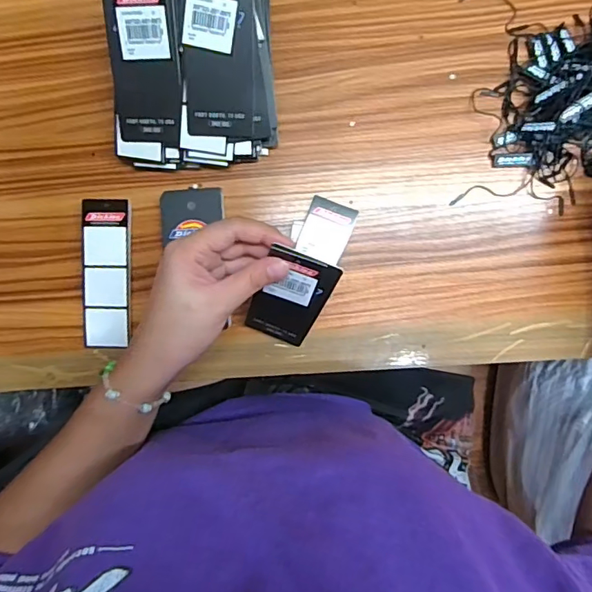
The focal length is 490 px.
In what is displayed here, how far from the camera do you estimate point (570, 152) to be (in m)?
0.382

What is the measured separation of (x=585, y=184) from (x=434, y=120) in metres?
0.127

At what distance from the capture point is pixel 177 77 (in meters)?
0.352

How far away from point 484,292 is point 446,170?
101mm

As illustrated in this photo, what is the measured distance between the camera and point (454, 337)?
0.402m

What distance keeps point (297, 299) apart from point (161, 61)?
19.6cm

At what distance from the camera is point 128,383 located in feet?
1.044

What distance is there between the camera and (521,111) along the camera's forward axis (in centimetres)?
38.0

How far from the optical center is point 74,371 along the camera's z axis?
0.413 m

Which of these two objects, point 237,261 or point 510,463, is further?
point 510,463

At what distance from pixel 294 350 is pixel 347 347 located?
0.043 meters

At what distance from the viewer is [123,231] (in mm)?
394

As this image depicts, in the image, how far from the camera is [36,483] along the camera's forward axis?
33.7 cm

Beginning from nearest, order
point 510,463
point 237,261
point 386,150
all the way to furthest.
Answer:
point 237,261 → point 386,150 → point 510,463

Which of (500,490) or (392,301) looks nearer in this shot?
(392,301)

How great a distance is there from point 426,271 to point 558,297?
0.106 meters

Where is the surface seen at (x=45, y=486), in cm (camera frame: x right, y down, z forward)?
(-17.0, 13.0, 33.4)

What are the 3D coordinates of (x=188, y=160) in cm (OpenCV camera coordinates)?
(-8.5, -10.6, 38.4)

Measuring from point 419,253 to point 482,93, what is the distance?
13.2 centimetres

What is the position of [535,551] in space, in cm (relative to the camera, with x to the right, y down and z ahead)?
(12.0, 12.8, 24.9)

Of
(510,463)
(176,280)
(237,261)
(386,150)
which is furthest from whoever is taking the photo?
(510,463)

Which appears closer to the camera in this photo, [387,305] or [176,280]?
[176,280]

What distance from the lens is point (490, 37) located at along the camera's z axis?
0.381 meters
